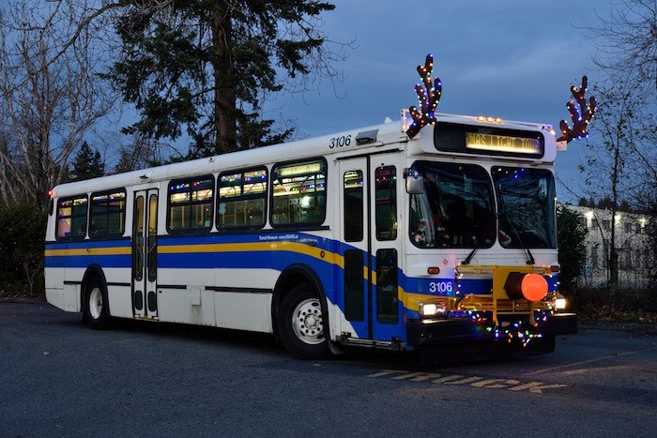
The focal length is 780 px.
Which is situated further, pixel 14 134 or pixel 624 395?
pixel 14 134

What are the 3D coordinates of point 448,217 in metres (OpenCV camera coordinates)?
(1.49, -0.02, 9.79)

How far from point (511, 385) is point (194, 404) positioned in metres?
3.56

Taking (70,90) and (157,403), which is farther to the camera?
(70,90)

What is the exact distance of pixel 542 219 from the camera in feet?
35.0

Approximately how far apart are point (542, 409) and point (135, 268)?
960 centimetres

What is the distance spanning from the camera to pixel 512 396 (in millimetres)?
8211

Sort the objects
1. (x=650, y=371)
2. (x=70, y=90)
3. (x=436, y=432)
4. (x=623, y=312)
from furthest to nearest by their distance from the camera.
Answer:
(x=70, y=90), (x=623, y=312), (x=650, y=371), (x=436, y=432)

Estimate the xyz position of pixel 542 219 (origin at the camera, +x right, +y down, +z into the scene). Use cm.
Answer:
(291, 1, 1066)

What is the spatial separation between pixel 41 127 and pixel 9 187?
6.16 meters

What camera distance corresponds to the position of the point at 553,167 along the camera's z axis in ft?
35.9

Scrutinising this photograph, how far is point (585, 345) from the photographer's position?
12.8 m

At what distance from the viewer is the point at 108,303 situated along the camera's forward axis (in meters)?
16.0

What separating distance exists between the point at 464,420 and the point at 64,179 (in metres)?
35.5

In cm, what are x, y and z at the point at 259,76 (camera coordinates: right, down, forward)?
(-193, -400, 2198)

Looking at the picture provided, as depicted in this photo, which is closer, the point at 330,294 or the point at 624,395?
the point at 624,395

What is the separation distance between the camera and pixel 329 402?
802 centimetres

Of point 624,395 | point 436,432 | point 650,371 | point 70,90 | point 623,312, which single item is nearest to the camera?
point 436,432

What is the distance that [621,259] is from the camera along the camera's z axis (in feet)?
56.9

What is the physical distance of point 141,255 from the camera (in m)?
15.0

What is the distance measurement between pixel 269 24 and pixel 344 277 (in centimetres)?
1494

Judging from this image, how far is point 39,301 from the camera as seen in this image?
82.4 ft

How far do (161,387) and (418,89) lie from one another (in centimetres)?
464
